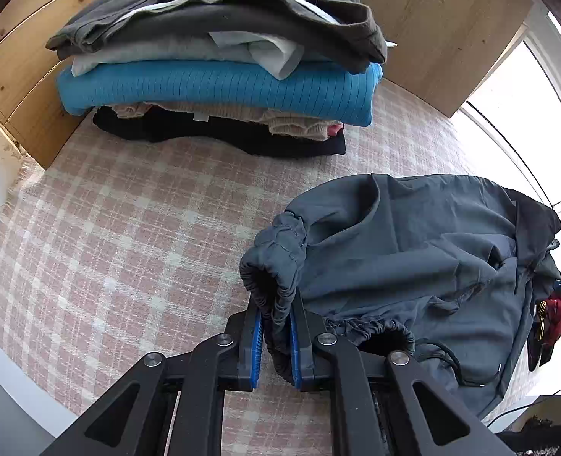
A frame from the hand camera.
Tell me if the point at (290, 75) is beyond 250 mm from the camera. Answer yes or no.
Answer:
no
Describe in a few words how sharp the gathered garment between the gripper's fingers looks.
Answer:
Mostly sharp and clear
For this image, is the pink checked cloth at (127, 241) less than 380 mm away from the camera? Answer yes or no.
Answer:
yes
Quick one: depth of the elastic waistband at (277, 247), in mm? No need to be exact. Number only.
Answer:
93
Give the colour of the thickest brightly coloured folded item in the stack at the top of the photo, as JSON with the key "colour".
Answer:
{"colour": "blue"}
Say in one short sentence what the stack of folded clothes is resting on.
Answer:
The stack of folded clothes is resting on a checked cloth.
